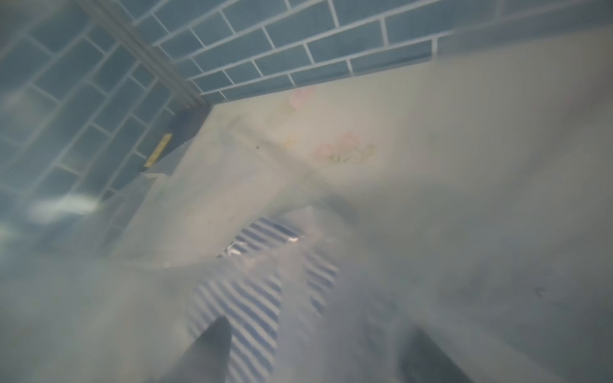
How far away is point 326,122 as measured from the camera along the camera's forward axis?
31.7 centimetres

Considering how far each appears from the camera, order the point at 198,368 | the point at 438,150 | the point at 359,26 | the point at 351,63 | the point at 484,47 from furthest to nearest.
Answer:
the point at 351,63 → the point at 359,26 → the point at 484,47 → the point at 438,150 → the point at 198,368

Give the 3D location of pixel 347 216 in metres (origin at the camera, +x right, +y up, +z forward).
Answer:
(0.042, -0.020, 0.230)

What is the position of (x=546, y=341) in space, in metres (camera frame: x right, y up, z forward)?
(0.146, -0.083, 0.131)

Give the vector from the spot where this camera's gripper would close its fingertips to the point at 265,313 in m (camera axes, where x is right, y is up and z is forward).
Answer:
(-0.044, -0.059, 0.122)

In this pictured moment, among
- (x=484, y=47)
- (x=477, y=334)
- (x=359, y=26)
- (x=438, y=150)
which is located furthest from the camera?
(x=359, y=26)

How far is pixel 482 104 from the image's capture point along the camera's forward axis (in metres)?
0.22

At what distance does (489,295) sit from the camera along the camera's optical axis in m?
0.15

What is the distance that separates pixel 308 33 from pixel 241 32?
0.12m

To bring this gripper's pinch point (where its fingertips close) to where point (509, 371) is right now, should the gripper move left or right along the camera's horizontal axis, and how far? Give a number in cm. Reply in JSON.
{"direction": "right", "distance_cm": 12.4}

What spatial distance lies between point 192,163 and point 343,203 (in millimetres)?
348

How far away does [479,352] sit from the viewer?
14.1 centimetres

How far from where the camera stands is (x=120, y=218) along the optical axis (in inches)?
18.32

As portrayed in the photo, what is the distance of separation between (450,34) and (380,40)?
0.09m

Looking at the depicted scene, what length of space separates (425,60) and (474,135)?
0.487 ft

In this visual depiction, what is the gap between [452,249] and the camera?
174 millimetres

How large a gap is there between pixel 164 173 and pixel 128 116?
0.15 m

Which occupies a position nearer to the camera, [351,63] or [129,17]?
[351,63]

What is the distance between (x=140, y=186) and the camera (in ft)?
1.60

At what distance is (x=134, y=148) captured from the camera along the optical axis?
493mm

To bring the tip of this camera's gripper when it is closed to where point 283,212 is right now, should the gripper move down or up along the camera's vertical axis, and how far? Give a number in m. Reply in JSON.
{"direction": "up", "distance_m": 0.032}

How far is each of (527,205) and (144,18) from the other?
639mm

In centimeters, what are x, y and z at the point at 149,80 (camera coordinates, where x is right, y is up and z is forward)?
(-37.5, 25.7, 50.8)

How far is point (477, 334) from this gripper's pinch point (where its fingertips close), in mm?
131

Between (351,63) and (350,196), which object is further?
(351,63)

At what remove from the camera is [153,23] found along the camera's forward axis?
41.8cm

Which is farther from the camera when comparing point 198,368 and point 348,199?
point 348,199
